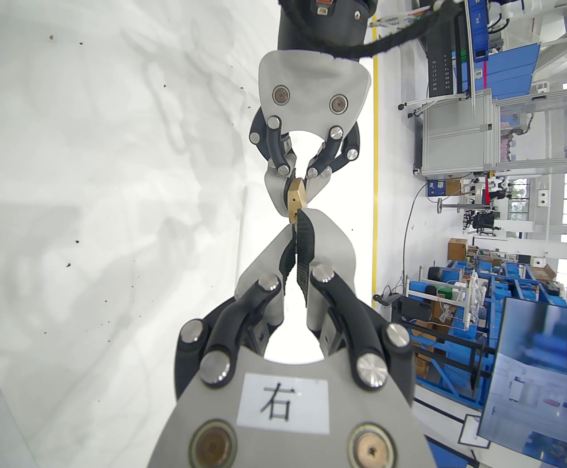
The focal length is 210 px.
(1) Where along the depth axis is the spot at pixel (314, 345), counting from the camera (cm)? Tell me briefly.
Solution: Roughly 38.7 centimeters from the viewpoint.
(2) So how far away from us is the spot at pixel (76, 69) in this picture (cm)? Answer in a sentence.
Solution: That's 15.8 centimeters.
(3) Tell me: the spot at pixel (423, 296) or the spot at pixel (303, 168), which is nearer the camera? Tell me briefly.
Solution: The spot at pixel (303, 168).
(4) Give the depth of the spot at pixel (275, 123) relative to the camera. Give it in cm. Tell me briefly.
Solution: 14.5 centimeters, roughly.
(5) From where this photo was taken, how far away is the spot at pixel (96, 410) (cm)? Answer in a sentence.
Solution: The camera is 18.2 centimeters from the spot at pixel (96, 410).
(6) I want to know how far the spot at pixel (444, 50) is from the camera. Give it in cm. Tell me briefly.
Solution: Somewhere near 209.0 centimeters.
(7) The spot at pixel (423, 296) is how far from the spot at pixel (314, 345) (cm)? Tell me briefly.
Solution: Approximately 256.6 centimeters.
